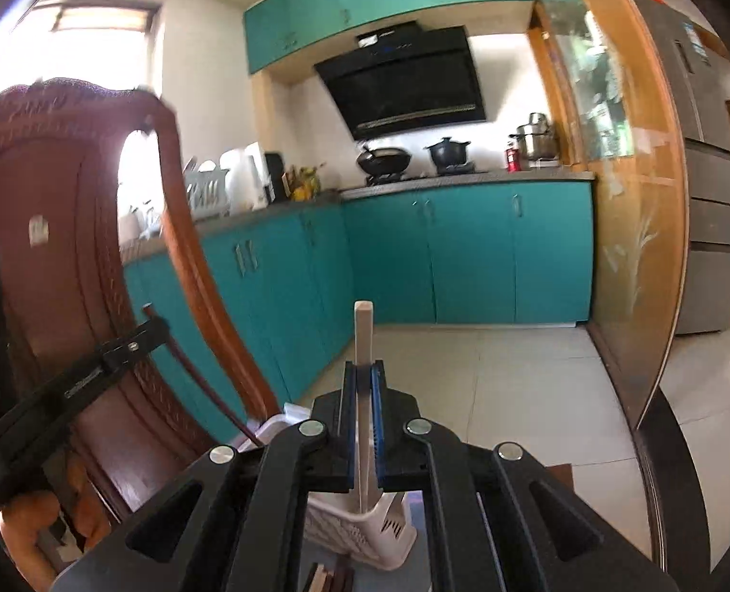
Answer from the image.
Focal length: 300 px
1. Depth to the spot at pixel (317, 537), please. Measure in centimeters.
About 23.6 cm
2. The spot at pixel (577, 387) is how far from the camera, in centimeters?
About 90.9 cm
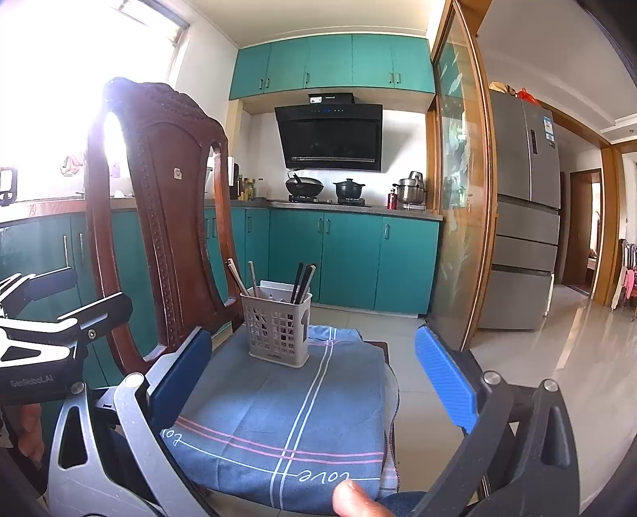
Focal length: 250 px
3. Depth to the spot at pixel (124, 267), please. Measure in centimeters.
About 66.8 cm
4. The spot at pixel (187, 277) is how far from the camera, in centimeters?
About 44.5 cm
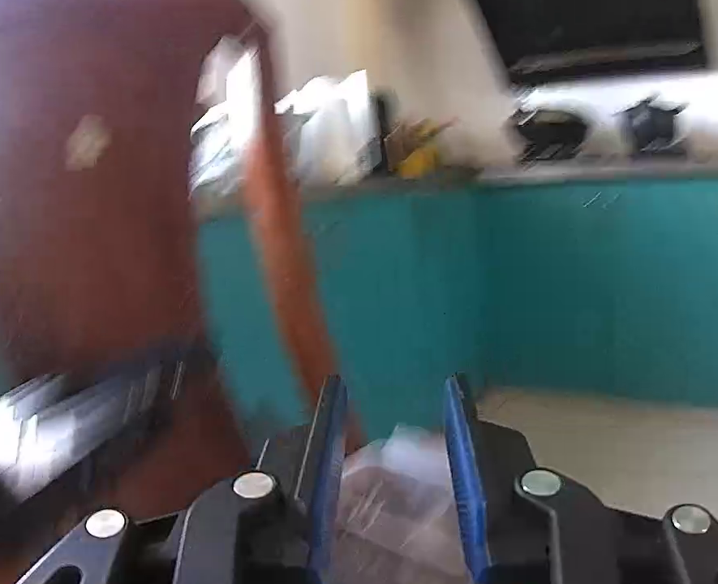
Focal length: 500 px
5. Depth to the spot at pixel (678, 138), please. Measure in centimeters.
About 137.2 cm
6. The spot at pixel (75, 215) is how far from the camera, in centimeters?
About 30.0 cm
